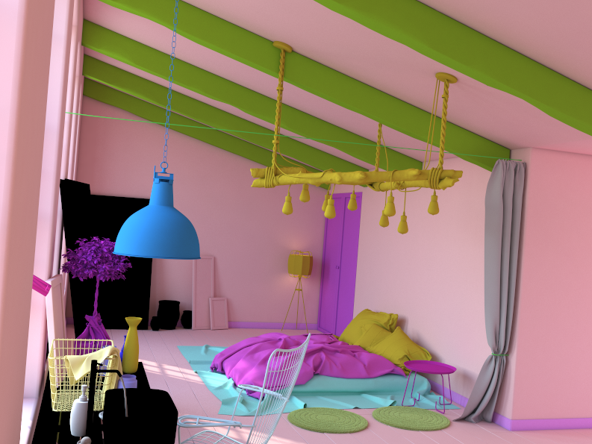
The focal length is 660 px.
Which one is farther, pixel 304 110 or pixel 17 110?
pixel 304 110

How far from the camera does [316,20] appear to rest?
5.42 m

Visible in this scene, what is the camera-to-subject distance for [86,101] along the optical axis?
11211 millimetres

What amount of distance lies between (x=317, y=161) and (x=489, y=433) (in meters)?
5.20

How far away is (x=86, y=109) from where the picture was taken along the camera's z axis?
11.2 metres

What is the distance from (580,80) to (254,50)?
290 centimetres

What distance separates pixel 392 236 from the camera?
974 cm

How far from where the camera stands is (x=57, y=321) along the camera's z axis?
4.39 meters

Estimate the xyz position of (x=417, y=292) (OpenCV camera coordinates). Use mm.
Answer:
(1638, 954, 8870)

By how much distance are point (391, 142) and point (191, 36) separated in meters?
3.38

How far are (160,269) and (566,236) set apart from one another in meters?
7.05

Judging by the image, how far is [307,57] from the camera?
6.39m

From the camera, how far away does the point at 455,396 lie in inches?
307

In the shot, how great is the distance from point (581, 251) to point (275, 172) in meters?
3.41

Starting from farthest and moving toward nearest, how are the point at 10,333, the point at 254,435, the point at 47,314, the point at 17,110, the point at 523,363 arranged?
the point at 523,363, the point at 254,435, the point at 47,314, the point at 10,333, the point at 17,110

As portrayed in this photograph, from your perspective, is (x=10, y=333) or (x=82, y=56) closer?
(x=10, y=333)

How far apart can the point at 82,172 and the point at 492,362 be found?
24.5ft

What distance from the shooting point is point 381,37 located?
17.5ft

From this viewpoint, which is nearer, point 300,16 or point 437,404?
point 300,16

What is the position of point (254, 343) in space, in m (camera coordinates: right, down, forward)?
(-0.54, 1.58, 8.64)

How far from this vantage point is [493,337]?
6824mm

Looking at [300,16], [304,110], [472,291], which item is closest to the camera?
[300,16]

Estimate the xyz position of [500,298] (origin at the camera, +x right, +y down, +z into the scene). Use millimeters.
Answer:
(2122, 798, 6817)
